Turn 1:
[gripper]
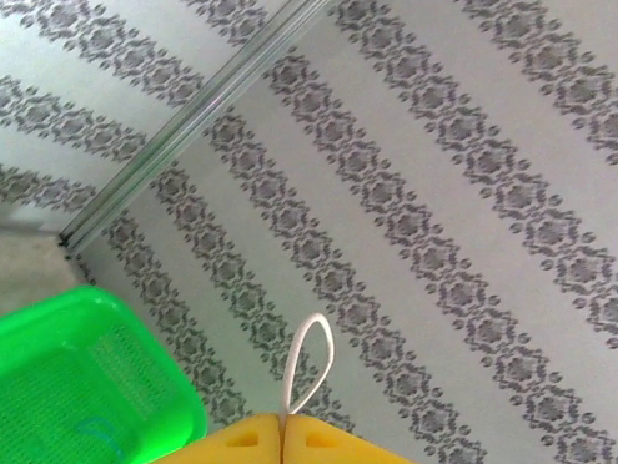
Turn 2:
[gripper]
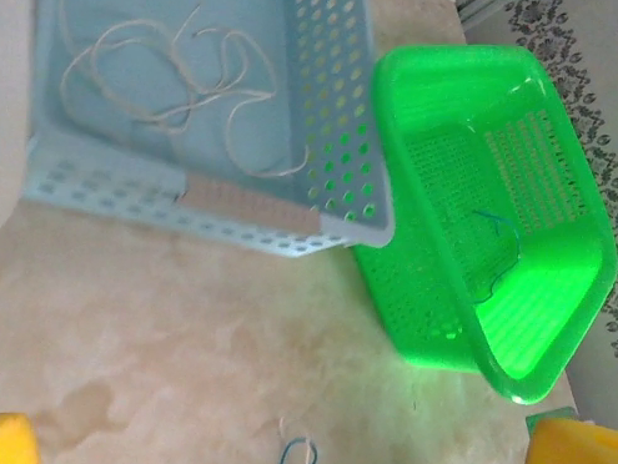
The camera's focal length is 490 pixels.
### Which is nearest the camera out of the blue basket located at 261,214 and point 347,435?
The blue basket located at 261,214.

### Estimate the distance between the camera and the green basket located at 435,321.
34.6 centimeters.

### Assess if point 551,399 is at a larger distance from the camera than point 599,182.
No.

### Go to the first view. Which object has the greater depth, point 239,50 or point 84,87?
Point 239,50.

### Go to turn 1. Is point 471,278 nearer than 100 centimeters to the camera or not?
Yes.

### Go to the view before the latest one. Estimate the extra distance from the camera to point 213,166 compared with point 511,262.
15.9 centimeters.

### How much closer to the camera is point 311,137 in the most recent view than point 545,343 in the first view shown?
26.2 centimeters.

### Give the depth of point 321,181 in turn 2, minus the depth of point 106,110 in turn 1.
-35.2 centimeters.

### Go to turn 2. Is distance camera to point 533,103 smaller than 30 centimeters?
No.

